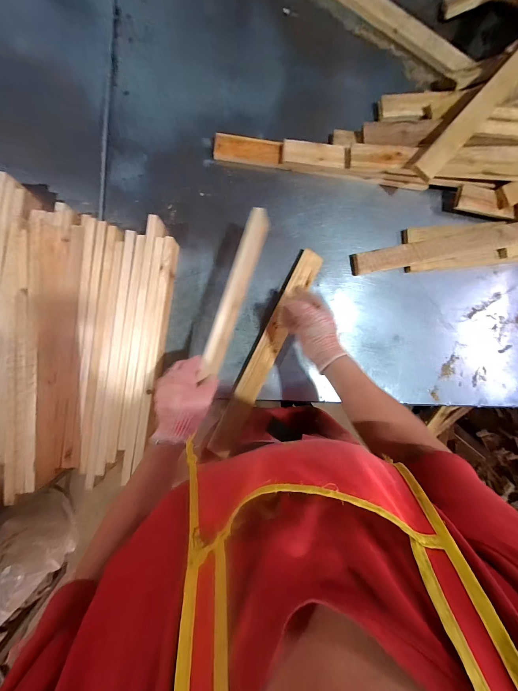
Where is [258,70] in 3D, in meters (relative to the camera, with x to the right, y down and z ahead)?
(-0.001, -0.649, 0.612)

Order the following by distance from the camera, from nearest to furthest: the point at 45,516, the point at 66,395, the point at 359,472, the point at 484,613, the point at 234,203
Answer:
1. the point at 484,613
2. the point at 359,472
3. the point at 66,395
4. the point at 234,203
5. the point at 45,516

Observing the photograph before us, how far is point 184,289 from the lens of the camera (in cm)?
58.5

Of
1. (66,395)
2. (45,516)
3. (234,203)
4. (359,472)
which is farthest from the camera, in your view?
(45,516)

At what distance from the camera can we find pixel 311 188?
2.040 feet

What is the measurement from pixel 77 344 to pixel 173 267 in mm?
248

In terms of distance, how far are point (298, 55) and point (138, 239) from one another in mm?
593

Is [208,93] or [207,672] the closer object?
[207,672]

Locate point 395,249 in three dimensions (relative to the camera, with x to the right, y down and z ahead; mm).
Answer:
(322, -226, 610)

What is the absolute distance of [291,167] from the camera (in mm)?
591

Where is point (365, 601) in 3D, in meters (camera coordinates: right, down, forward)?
(0.067, 0.161, 0.163)

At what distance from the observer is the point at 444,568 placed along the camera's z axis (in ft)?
0.56

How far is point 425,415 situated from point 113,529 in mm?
1446

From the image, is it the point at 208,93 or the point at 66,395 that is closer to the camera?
the point at 66,395

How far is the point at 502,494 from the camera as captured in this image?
1211 mm

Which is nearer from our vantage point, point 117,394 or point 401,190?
point 117,394

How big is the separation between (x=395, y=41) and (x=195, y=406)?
0.99 meters

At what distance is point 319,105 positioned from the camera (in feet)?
2.07

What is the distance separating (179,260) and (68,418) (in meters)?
0.40

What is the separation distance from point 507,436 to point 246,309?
1427 mm

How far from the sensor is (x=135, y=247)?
52.7cm

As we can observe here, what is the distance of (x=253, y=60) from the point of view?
23.95 inches

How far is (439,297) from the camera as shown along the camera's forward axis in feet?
2.14
